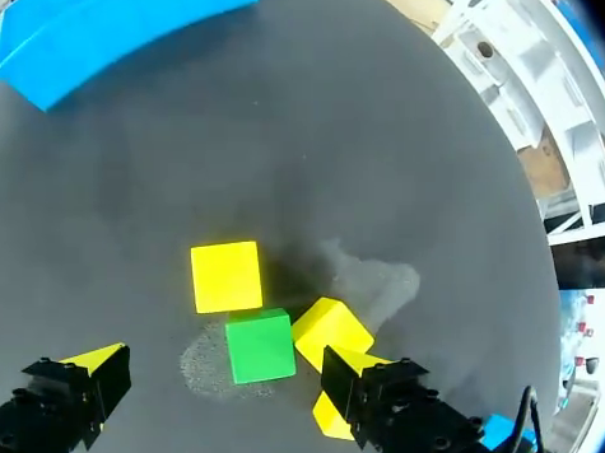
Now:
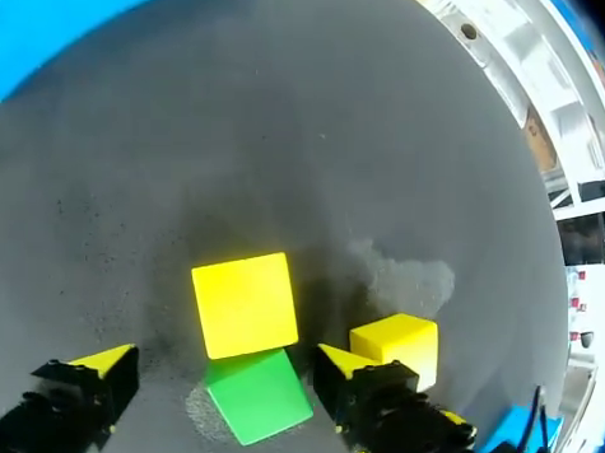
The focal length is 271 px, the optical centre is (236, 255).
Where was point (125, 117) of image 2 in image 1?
[147, 132]
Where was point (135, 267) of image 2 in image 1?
[147, 249]
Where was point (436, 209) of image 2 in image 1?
[403, 217]
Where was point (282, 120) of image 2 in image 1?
[270, 140]
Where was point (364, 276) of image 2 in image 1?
[329, 269]
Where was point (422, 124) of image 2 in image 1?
[397, 143]
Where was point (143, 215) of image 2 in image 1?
[156, 210]
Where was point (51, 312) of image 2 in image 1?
[75, 281]
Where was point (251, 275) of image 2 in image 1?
[228, 254]
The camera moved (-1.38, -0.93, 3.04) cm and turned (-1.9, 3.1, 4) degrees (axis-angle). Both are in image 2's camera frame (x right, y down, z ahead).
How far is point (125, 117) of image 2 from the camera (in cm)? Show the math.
In image 1: (147, 132)
Lens distortion: too large to triangulate
Depth: about 10.9 cm
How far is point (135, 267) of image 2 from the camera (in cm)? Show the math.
In image 1: (147, 249)
Lens distortion: small
With the camera's turn undone = (147, 249) rotated by (1.9, -3.1, -4) degrees = (130, 247)
Parallax in y = 247 - 267 = -20 px
Pixels from centre = 247 - 255 = -8 px
Depth = (focal length * move down - pixels from centre * move ahead) / parallax = (271 * (-0.93) - (-8) * 3.04) / (-20) = (-252.03 - (-24.32)) / (-20) = -227.71 / (-20) = 11.4 cm
